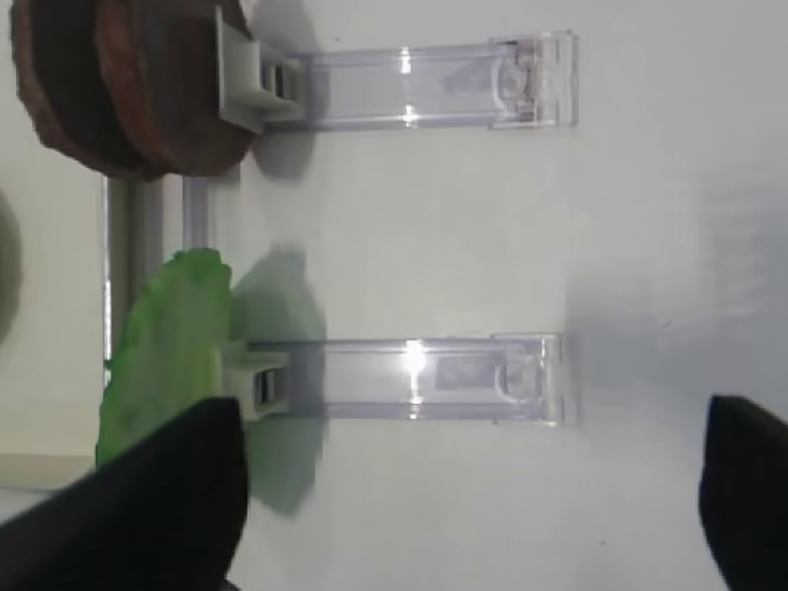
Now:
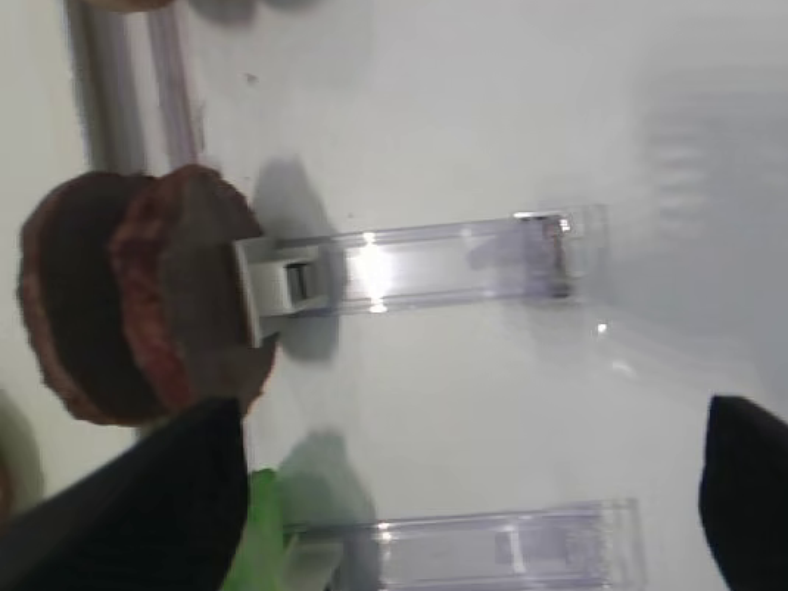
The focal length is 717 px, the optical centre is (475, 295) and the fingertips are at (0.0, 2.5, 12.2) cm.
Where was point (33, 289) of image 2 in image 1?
[24, 1]
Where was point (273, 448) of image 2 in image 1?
[237, 261]
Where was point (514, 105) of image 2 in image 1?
out of view
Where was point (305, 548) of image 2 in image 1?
[252, 355]
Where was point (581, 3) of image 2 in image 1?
out of view
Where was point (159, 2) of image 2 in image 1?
out of view
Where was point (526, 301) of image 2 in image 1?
[494, 128]
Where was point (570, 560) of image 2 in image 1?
[509, 390]
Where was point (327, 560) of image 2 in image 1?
[271, 361]
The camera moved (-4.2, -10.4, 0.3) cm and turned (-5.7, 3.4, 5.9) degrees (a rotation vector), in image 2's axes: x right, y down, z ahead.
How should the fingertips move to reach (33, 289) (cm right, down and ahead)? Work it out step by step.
Same point in image 1: (24, 1)
Lens distortion: small
Without the rotation = (24, 1) rotated by (5.7, -3.4, -5.9) degrees = (-95, -45)
Shift in y = -45 − 289 = -334 px
Pixels from centre = -45 − 295 = -340 px
Depth = (focal length × move down − pixels from centre × move ahead) / shift = (717 × (-10.4) − (-340) × 0.3) / (-334) = (-7456.8 − (-102)) / (-334) = -7354.8 / (-334) = 22.0 cm
Right of the camera ≈ -13.4 cm
Down from the camera ≈ -0.2 cm
Offset = (right, down, depth) − fingertips = (-13.4, -0.2, 22.0) − (0.0, 2.5, 12.2) = (-13.4, -2.7, 9.8) cm
Is that point where the fingertips would close? no
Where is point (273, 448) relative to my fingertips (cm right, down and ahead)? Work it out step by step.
Same point in image 1: (237, 261)
Lens distortion: small
Without the rotation = (237, 261) rotated by (5.7, -3.4, -5.9) degrees = (181, 215)
Shift in y = 215 − 448 = -233 px
Pixels from centre = 215 − 295 = -80 px
Depth = (focal length × move down − pixels from centre × move ahead) / shift = (717 × (-10.4) − (-80) × 0.3) / (-233) = (-7456.8 − (-24)) / (-233) = -7432.8 / (-233) = 31.9 cm
Right of the camera = (x − centre x) × depth / focal length = (273 − 475) × 31.9 / 717 = -9.0 cm
Down from the camera = (y − centre y) × depth / focal length = (448 − 295) × 31.9 / 717 = 6.8 cm
Offset = (right, down, depth) − fingertips = (-9.0, 6.8, 31.9) − (0.0, 2.5, 12.2) = (-9.0, 4.3, 19.7) cm
Is that point where the fingertips would close? no
